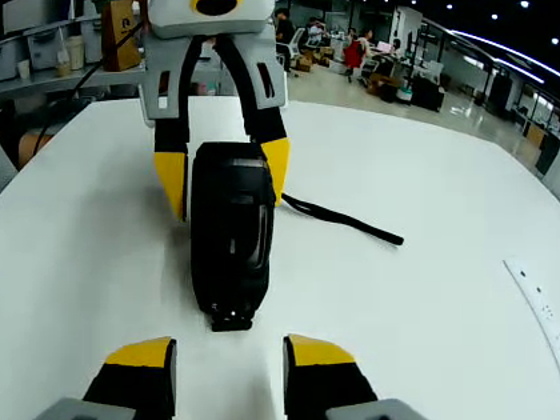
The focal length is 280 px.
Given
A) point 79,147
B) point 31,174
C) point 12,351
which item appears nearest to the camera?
point 12,351

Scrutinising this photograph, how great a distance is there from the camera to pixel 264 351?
0.147 metres

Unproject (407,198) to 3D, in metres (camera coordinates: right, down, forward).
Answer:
(0.151, -0.013, 0.309)

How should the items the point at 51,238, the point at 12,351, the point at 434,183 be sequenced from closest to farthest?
the point at 12,351
the point at 51,238
the point at 434,183

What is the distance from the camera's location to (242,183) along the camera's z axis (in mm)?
135

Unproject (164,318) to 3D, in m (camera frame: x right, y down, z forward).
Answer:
(-0.067, 0.066, 0.150)

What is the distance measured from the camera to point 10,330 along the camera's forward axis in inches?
4.09

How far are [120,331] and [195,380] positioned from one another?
5.3 centimetres

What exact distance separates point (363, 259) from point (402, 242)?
0.142ft

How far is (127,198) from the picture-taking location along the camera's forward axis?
0.229 metres

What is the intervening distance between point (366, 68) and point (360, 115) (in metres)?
4.836

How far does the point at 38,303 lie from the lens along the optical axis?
5.00 inches

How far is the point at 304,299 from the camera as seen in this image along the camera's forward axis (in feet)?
0.593

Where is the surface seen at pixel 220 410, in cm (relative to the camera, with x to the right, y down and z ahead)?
(-2.5, 10.1, 11.4)

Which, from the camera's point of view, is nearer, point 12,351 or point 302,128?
point 12,351

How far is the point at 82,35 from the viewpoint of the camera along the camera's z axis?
31.63 inches

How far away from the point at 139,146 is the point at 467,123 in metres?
5.305

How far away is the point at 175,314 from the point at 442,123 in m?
4.627

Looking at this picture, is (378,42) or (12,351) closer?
(12,351)

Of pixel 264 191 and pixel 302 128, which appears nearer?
pixel 264 191

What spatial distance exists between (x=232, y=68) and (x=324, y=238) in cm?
14.9

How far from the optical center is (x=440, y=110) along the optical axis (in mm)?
4320

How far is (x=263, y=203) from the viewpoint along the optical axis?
137mm
